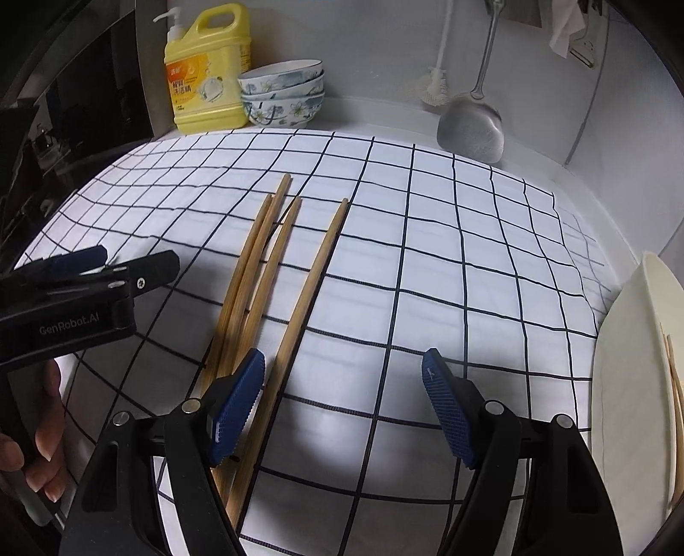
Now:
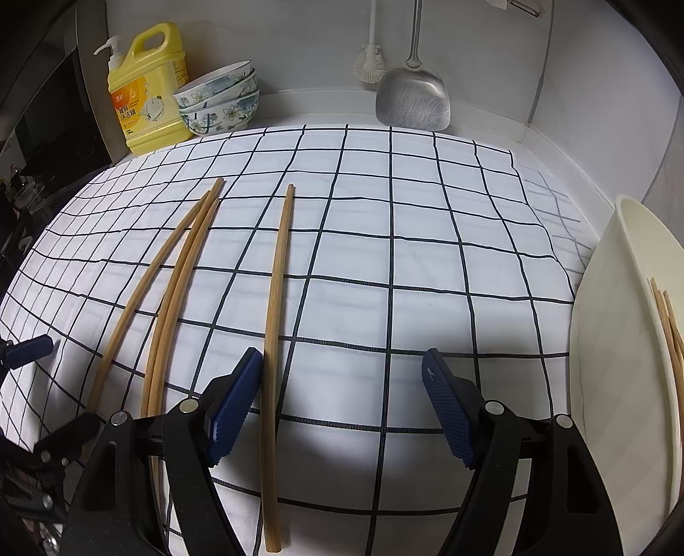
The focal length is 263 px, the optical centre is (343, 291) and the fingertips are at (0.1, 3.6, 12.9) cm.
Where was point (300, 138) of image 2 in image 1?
[369, 149]
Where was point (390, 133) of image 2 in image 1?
[453, 160]
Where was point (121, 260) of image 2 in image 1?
[178, 240]
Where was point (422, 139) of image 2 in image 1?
[481, 171]
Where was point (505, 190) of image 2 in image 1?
[547, 231]
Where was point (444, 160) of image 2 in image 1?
[499, 195]
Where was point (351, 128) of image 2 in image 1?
[418, 149]
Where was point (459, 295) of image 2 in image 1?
[516, 321]
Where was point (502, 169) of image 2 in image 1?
[545, 210]
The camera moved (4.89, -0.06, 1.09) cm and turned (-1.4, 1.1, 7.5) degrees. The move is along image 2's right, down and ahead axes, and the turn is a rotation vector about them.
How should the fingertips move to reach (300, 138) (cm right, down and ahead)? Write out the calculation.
Same point in image 1: (369, 149)
Lens distortion: too large to triangulate
Depth by eye ≈ 24.4 cm
Right of the camera ≈ -4.6 cm
Down from the camera ≈ -16.4 cm
From the fingertips = (right, down, depth) − fingertips = (-4.6, -16.4, 24.4) − (0.1, 3.6, 12.9) = (-4.7, -20.0, 11.5) cm
Between the fingers? no
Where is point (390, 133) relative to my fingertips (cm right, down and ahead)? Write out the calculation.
Same point in image 1: (453, 160)
Lens distortion: too large to triangulate
Depth by eye ≈ 24.1 cm
Right of the camera ≈ 5.1 cm
Down from the camera ≈ -16.9 cm
From the fingertips = (right, down, depth) − fingertips = (5.1, -16.9, 24.1) − (0.1, 3.6, 12.9) = (5.0, -20.5, 11.2) cm
Between the fingers? no
